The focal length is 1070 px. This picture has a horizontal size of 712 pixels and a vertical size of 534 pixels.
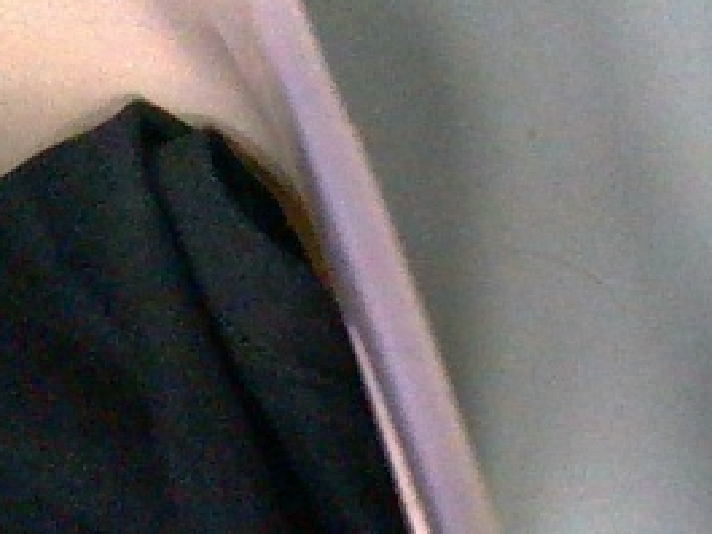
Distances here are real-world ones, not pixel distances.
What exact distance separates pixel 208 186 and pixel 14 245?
0.052 m

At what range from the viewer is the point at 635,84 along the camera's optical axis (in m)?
0.291

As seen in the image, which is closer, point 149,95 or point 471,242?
point 149,95

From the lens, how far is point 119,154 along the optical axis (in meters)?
0.224

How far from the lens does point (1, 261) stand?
0.795ft

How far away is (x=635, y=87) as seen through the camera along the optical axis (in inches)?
11.47

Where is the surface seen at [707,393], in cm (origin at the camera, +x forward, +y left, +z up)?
(28.1, -9.5, -3.4)

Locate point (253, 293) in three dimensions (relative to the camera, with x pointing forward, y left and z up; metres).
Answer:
(0.208, 0.019, -0.006)

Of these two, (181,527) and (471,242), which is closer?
(181,527)

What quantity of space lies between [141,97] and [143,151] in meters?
0.012

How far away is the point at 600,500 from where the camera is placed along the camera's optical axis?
27.8 centimetres

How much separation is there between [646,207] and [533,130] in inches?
1.46

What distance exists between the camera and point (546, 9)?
296 millimetres

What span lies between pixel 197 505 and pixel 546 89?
0.153 meters

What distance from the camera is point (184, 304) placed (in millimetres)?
216

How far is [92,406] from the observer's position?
0.226 m

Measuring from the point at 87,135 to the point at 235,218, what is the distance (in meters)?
0.041

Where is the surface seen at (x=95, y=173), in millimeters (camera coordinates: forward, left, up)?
(227, 53, 19)

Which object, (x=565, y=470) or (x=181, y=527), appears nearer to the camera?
(x=181, y=527)

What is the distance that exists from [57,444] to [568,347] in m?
0.135

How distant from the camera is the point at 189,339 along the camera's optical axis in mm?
214
